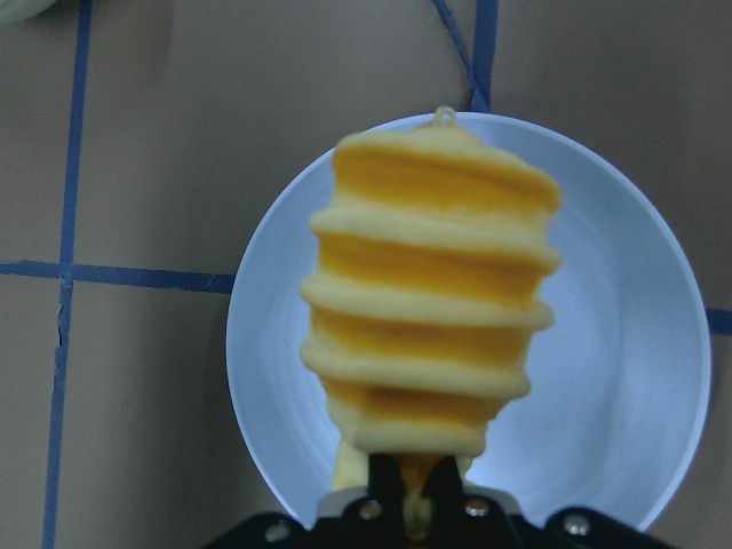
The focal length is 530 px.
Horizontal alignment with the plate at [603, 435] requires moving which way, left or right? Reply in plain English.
Confirmed: right.
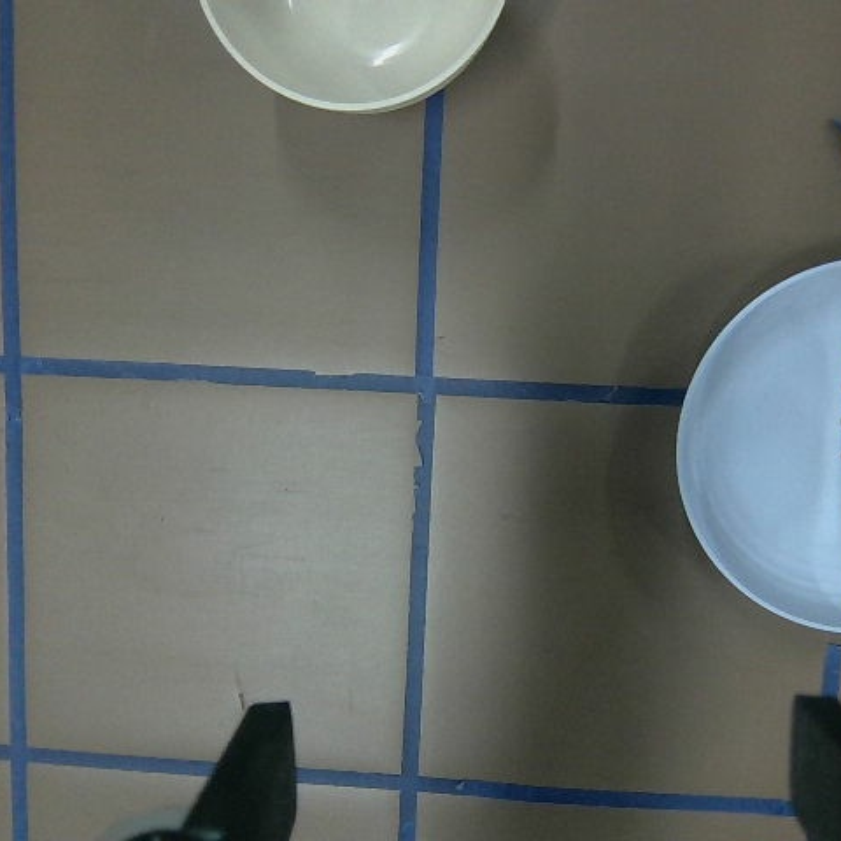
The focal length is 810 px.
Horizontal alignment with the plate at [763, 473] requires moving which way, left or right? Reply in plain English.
Confirmed: right.
